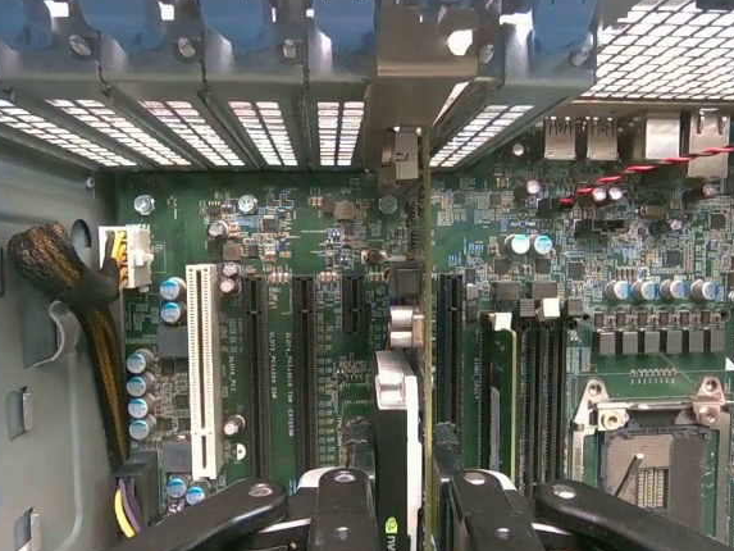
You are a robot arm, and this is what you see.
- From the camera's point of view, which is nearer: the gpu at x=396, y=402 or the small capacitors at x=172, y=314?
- The gpu
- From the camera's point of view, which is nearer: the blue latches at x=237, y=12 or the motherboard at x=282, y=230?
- The blue latches
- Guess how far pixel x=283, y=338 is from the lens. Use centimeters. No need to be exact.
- 21 centimeters
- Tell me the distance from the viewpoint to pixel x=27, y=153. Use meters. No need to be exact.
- 0.16 meters
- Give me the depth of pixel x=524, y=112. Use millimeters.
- 125 millimeters
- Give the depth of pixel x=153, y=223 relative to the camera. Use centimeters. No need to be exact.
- 21 centimeters
